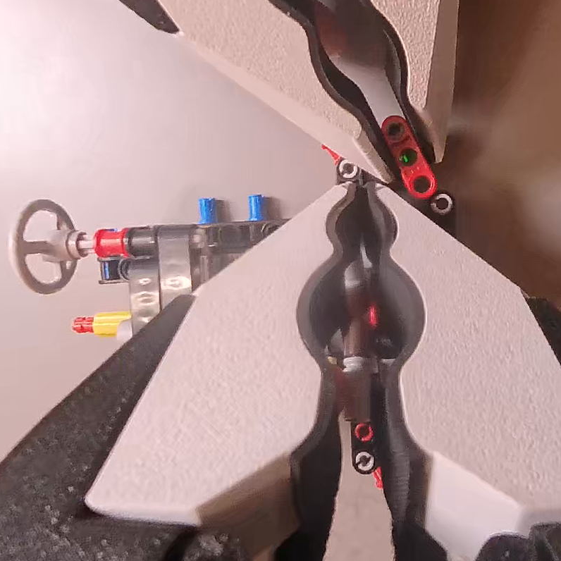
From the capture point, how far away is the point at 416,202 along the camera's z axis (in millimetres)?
147

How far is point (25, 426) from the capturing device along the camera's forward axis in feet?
0.709

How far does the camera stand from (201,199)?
7.18 inches

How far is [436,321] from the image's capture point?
0.089 meters

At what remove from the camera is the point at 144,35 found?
0.602 feet

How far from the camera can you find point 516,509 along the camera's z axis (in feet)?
0.205

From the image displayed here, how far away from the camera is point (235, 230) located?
0.147 metres

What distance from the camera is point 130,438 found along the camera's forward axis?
77 mm

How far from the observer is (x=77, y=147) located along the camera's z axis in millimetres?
195
